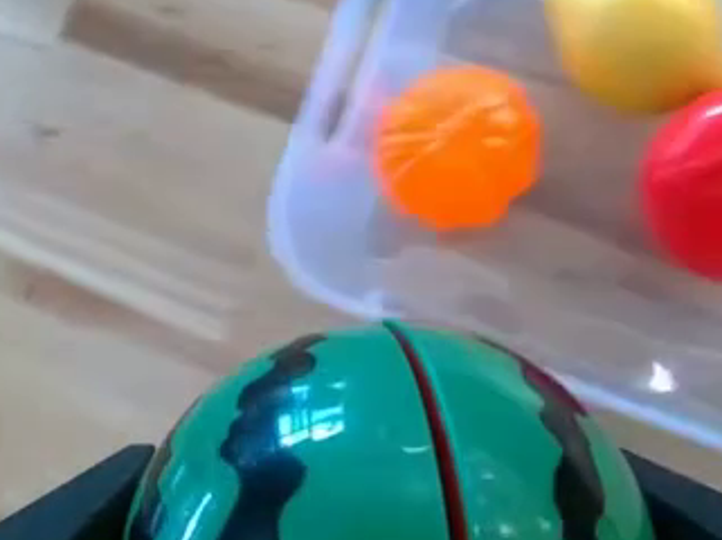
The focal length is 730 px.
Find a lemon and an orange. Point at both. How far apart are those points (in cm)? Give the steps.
Lemon: at (635, 12), depth ≈ 21.1 cm
Orange: at (459, 127), depth ≈ 22.8 cm
Gap across the image ≈ 5.6 cm
Depth gap = 22.8 - 21.1 = 1.7 cm
Distance = √(gap across the image² + depth gap²) = √(5.6² + 1.7²) = 5.9 cm
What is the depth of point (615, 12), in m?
0.214
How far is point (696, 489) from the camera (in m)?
0.087
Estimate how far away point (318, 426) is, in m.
0.074
